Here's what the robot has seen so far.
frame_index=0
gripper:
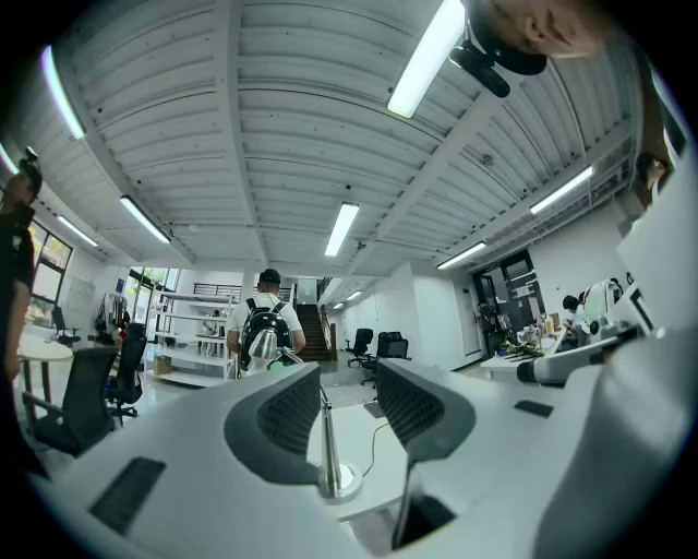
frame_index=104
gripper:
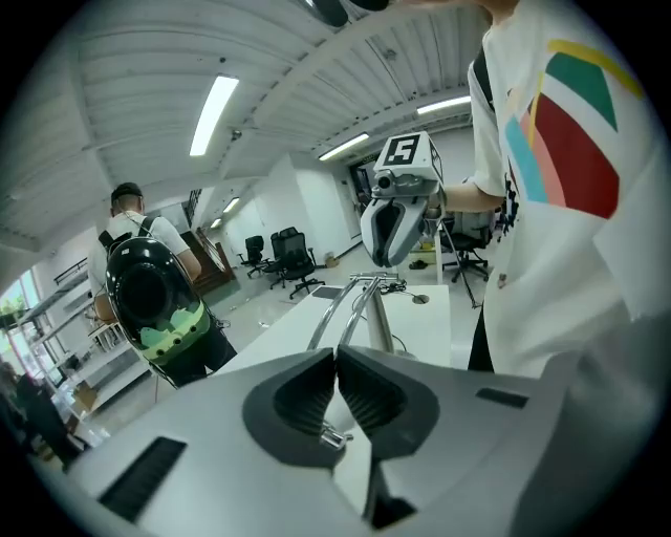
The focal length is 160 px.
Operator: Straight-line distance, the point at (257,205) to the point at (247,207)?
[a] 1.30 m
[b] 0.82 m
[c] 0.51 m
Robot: c
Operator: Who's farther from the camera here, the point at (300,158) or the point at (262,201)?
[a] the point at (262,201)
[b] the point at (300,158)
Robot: a
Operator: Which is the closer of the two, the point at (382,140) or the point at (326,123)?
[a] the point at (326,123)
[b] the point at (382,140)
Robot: a
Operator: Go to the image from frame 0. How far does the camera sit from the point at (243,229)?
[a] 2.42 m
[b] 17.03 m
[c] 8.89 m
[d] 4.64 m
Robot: a
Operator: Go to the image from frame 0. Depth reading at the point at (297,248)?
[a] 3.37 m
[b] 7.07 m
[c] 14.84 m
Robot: a
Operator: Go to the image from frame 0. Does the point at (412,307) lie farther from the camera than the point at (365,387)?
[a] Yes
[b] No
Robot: a
